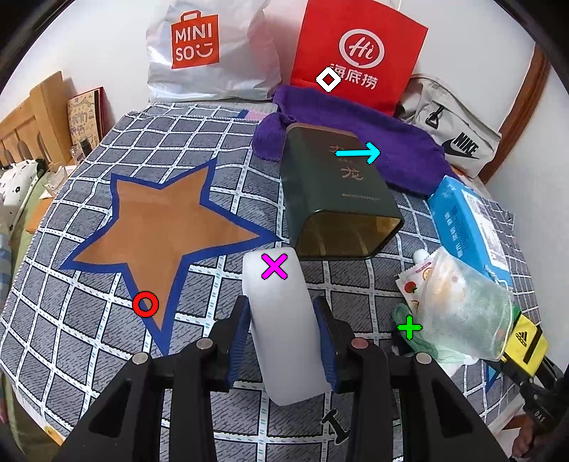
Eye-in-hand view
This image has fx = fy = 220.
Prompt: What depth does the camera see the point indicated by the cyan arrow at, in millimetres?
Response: 300 mm

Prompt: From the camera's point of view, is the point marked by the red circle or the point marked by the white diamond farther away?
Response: the point marked by the white diamond

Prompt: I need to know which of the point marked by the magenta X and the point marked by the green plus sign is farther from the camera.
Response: the point marked by the green plus sign

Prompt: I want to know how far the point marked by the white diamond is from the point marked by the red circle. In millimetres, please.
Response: 445 mm

